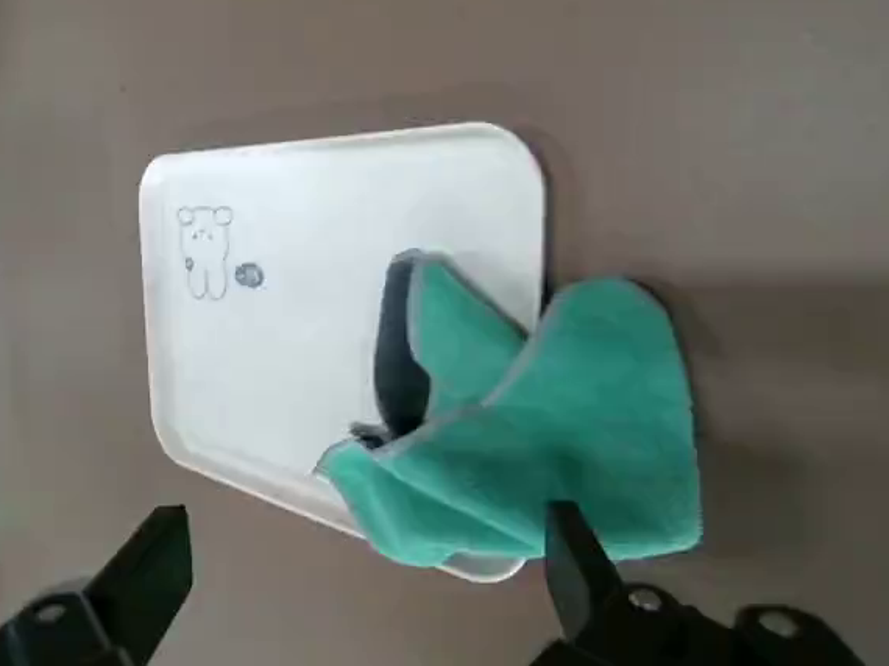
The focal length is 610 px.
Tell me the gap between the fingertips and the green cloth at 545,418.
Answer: 10.9 centimetres
